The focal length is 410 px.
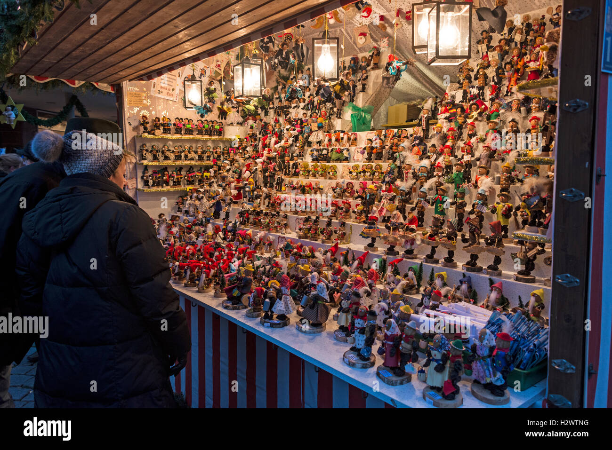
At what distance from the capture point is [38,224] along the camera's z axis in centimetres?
167

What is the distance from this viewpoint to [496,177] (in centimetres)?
392

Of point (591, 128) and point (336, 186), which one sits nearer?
point (591, 128)

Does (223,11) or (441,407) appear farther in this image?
(223,11)

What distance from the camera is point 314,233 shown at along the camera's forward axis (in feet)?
15.3

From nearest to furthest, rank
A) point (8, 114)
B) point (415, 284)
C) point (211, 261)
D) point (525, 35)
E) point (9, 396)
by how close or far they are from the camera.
point (9, 396) → point (415, 284) → point (211, 261) → point (525, 35) → point (8, 114)

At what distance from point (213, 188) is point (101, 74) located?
8.13ft

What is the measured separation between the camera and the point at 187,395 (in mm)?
3789

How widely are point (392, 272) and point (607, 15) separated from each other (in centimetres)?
227

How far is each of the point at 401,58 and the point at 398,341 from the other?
7.25m

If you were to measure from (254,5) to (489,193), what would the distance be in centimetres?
254

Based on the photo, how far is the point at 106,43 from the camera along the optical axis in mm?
4129

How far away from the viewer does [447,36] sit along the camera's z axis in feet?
11.6

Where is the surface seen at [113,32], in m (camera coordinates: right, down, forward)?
(-1.77, -1.77, 3.79)

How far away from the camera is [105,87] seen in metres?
6.48

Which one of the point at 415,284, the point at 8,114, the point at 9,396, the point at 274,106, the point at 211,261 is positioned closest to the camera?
the point at 9,396

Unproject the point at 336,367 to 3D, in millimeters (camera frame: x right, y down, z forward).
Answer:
(156, 732, 2117)

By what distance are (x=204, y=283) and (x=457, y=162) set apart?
2.70 m

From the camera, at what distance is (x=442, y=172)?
14.0 feet

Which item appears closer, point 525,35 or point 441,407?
point 441,407

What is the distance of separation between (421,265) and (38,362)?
2.72 meters

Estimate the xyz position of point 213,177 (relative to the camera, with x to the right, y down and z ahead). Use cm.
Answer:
(-197, -101, 873)

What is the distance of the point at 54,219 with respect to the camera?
5.39 ft
